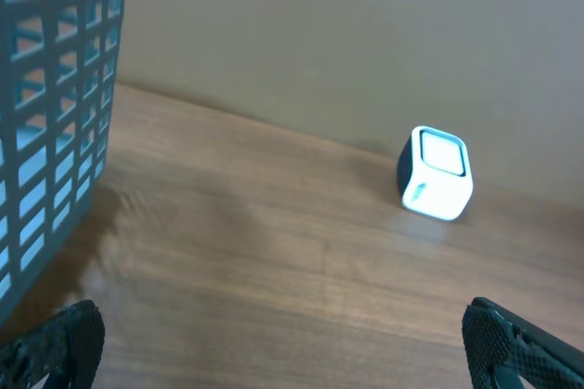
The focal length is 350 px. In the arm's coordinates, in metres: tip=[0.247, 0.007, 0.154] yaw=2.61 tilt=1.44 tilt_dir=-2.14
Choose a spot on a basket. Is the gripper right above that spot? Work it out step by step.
Basket: pixel (28, 52)
Where the gripper would land: below the picture
Offset right in the picture ≈ -0.124 m
Offset up in the picture ≈ 0.104 m
Picture right, in the arm's axes = (cos(yaw), sin(yaw)) = (cos(2.61), sin(2.61)) = (-0.862, 0.507)
Picture up, in the arm's axes = (-sin(yaw), cos(yaw)) = (-0.507, -0.862)
Move = offset right × picture right + offset up × picture up = -0.124 × (-0.862, 0.507) + 0.104 × (-0.507, -0.862) = (0.054, -0.153) m
Target = tip + move = (0.247, 0.007) + (0.054, -0.153) = (0.301, -0.146) m
Length of the move = √(0.054² + (-0.153)²) = 0.162 m
Lined up (within 0.02 m)? 0.162 ≥ 0.02, so no
